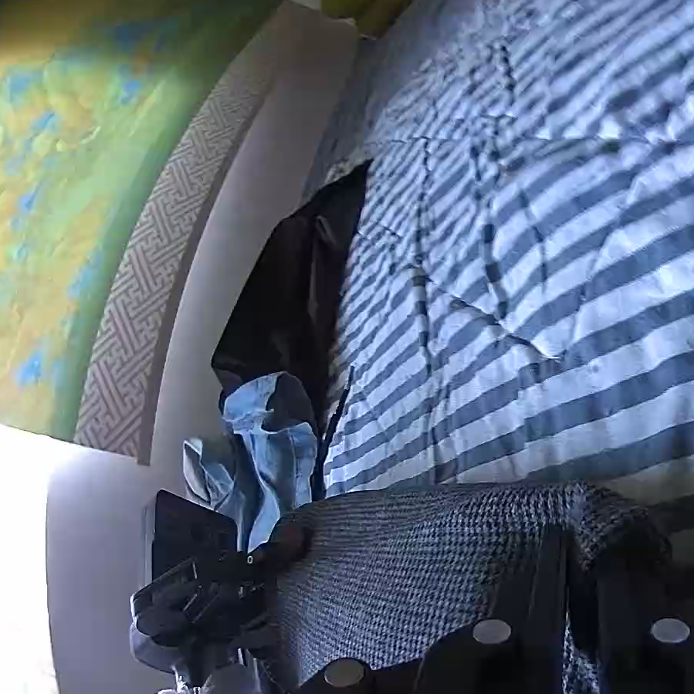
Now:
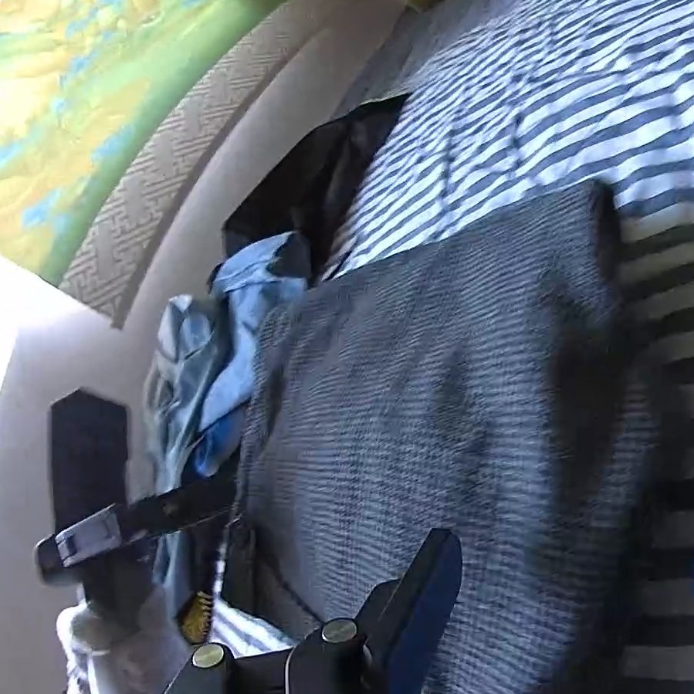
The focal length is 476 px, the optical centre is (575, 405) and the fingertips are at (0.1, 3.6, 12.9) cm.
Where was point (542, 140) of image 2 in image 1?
[526, 273]
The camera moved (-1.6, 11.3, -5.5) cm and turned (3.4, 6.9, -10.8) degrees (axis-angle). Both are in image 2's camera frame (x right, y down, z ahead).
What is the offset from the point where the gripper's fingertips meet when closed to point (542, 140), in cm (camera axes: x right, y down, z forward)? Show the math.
In image 1: (526, 273)
Lens distortion: too large to triangulate
Depth by eye: about 26.3 cm
Right of the camera: about -2.1 cm
Down from the camera: about -16.5 cm
Offset = (right, down, depth) - fingertips = (-2.1, -16.5, 26.3) - (0.1, 3.6, 12.9) = (-2.2, -20.1, 13.4) cm
Between the fingers? no
